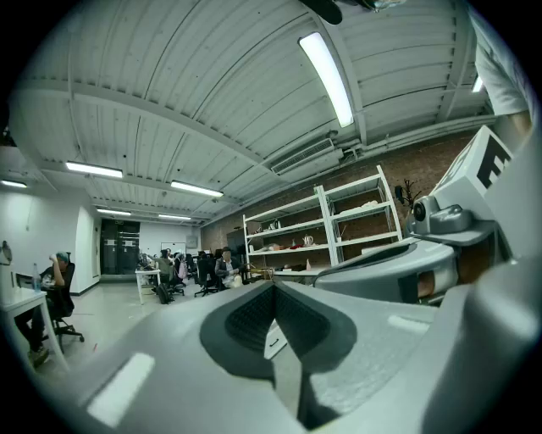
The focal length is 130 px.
> Which has the lower depth value, the surface at 225,214 or the surface at 208,143?
The surface at 208,143
> Depth of the surface at 178,212 from the viewer (cm)?
About 430 cm
> What's the camera depth reading for the surface at 345,125 (cm)?
About 130 cm
> What distance is there between the surface at 225,214 and the surface at 207,200 (cm)?
About 95 cm
> In terms of depth, which comes first from the camera: the surface at 207,200 or the surface at 245,235?
The surface at 245,235
